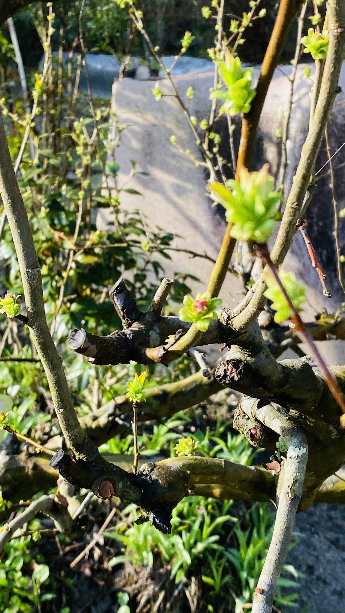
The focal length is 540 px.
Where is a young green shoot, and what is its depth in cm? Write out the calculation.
Position in the image: (136, 398)
Edge pixels: (134, 472), (136, 374)
Size in pixels = sqrt((136 - 134)**2 + (472 - 374)**2) = 98 px
Physical size ~ 7.6 cm
Depth = focal length * physical size / size in pixels = 540 * 7.6 / 98 = 41.9 cm
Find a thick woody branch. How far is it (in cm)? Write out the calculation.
Position in the image: (169, 333)
Edge pixels: (70, 335), (343, 328)
Size in pixels = sqrt((343 - 70)**2 + (335 - 328)**2) = 273 px
Physical size ~ 17.2 cm
Depth = focal length * physical size / size in pixels = 540 * 17.2 / 273 = 34.0 cm
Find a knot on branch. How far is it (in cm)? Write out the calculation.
Position in the image: (161, 492)
Edge pixels: (160, 531), (162, 464)
Size in pixels = sqrt((162 - 160)**2 + (531 - 464)**2) = 67 px
Physical size ~ 5.4 cm
Depth = focal length * physical size / size in pixels = 540 * 5.4 / 67 = 43.5 cm
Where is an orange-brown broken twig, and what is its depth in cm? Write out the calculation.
Position in the image: (313, 257)
Edge pixels: (299, 220), (329, 297)
Size in pixels = sqrt((329 - 299)**2 + (297 - 220)**2) = 83 px
Physical size ~ 5.0 cm
Depth = focal length * physical size / size in pixels = 540 * 5.0 / 83 = 32.5 cm
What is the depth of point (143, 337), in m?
0.34
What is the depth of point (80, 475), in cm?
41.6
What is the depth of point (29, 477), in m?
0.56
